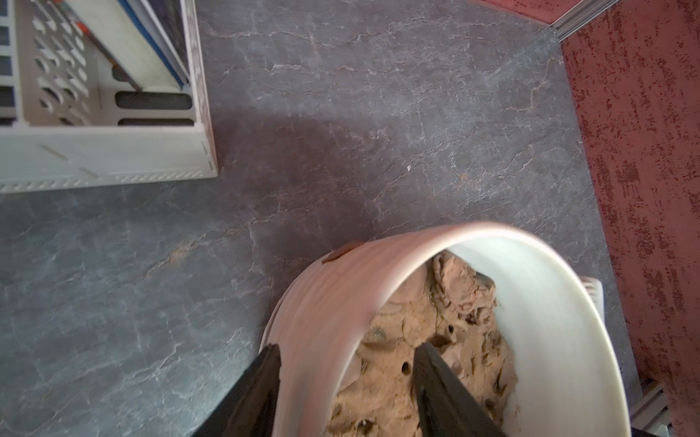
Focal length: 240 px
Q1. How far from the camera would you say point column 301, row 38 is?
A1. Around 29.6 cm.

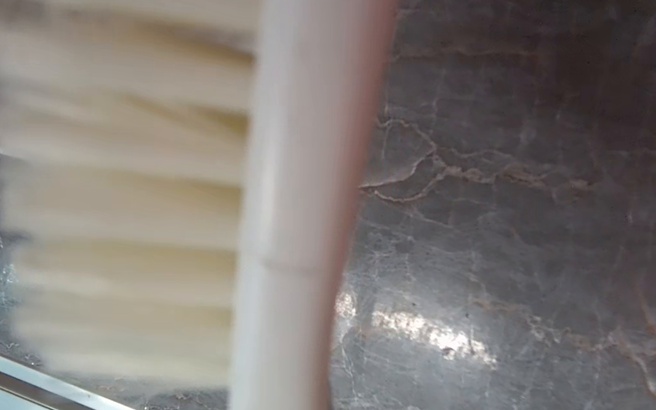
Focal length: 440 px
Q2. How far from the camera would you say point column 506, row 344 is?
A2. Around 17.0 cm.

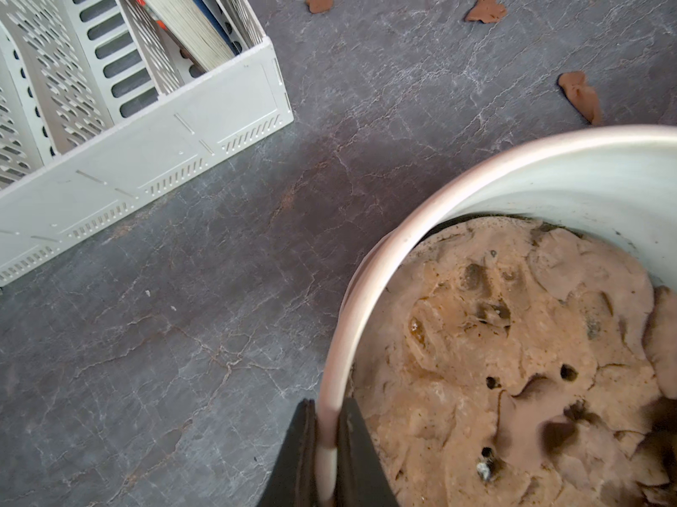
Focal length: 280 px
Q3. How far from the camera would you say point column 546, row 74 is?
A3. Around 28.0 cm.

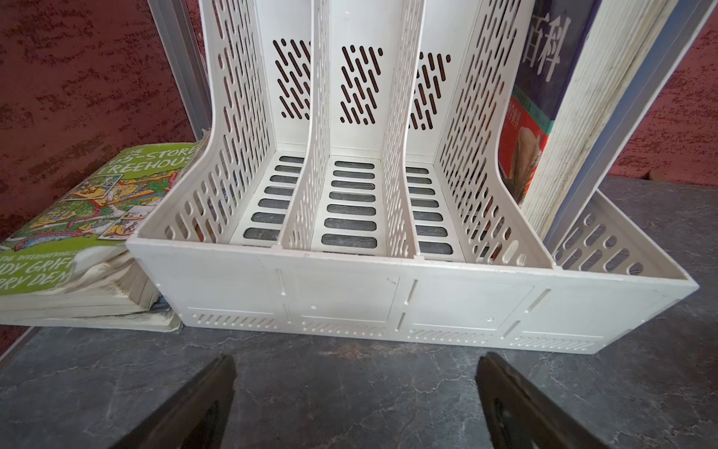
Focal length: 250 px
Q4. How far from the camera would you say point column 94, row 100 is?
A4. Around 26.5 cm.

